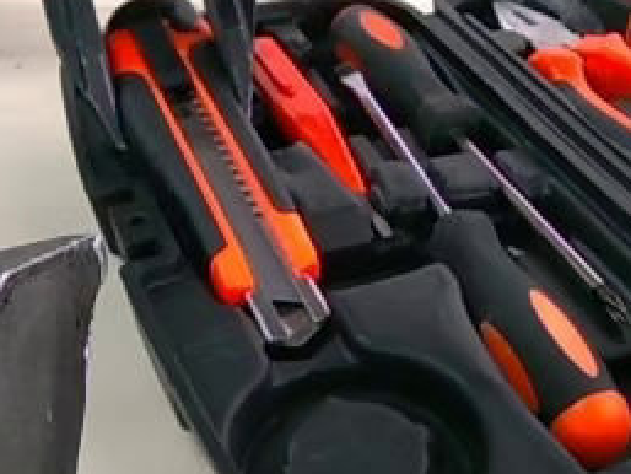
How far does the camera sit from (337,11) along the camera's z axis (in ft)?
1.266

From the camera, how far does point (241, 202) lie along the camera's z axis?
27.0 centimetres

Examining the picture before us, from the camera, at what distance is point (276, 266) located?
25.6 centimetres

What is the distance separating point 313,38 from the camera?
385 millimetres

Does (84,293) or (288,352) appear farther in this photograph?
(288,352)

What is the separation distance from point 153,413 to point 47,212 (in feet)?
0.307

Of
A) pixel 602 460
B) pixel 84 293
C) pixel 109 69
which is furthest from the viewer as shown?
pixel 109 69

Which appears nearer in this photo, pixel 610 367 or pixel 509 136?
pixel 610 367

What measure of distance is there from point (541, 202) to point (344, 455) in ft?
0.392

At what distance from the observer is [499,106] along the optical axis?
0.328 m

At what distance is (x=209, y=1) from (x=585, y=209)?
134 mm

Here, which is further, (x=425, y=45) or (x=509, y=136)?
(x=425, y=45)

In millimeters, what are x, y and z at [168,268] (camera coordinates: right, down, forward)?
(-38, 8, 251)

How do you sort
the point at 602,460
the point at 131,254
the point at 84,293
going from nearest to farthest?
1. the point at 84,293
2. the point at 602,460
3. the point at 131,254

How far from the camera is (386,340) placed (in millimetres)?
239

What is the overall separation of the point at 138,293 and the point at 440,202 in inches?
3.77

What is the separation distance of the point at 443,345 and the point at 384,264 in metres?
0.050

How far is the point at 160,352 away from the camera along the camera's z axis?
0.759 feet

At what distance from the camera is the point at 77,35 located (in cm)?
29.2

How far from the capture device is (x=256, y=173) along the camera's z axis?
0.913 feet

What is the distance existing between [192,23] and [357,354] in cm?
14.4

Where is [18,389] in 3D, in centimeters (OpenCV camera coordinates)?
(-2.3, 1.2, 7.6)

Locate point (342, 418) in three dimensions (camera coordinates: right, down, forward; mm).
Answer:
(6, 42, 224)
